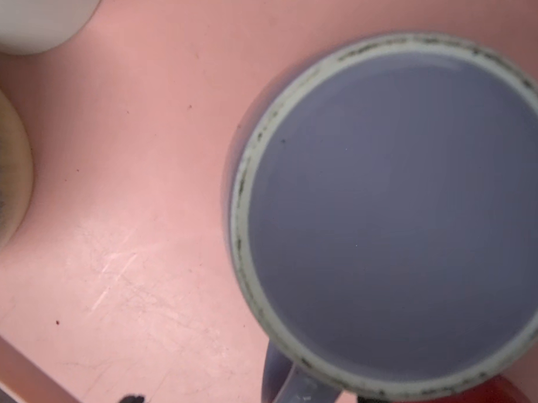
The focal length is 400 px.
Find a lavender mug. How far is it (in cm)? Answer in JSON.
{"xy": [405, 207], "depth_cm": 8.4}
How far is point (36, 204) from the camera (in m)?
0.178
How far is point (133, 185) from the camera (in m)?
0.174
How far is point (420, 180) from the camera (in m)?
0.083
